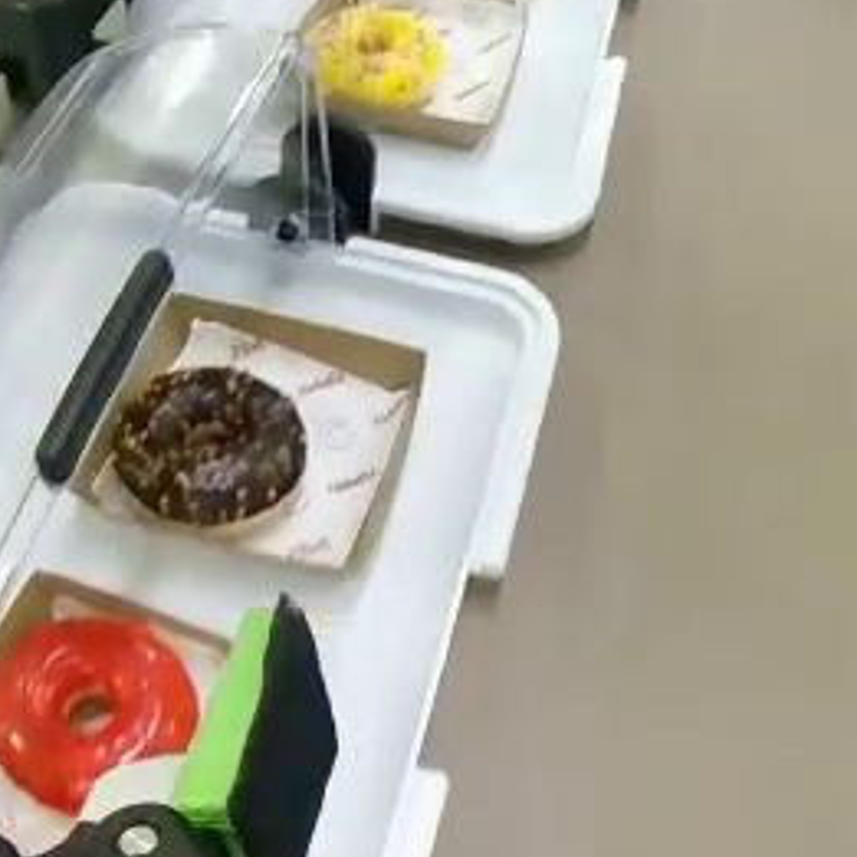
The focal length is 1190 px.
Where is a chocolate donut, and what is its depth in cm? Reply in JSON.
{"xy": [208, 444], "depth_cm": 54.3}
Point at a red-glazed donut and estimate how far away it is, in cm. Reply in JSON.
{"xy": [93, 697], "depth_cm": 45.3}
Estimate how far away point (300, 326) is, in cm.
59.9
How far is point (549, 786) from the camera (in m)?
0.48
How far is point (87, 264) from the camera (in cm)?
41.7
